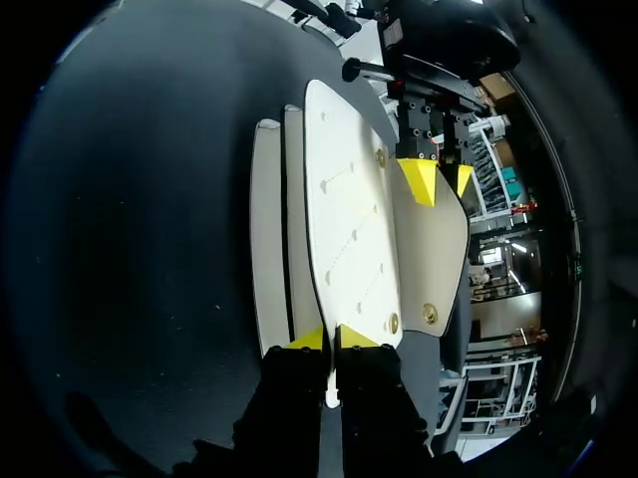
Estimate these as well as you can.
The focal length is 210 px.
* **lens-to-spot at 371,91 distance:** 490 millimeters
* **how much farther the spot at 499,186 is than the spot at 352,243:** 1778 millimeters
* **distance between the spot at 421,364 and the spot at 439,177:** 376 millimeters
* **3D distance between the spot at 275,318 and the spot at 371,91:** 643 millimeters
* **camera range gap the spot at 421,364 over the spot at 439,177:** 205 millimeters
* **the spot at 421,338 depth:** 370 millimeters
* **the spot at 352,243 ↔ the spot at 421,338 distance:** 348 millimeters
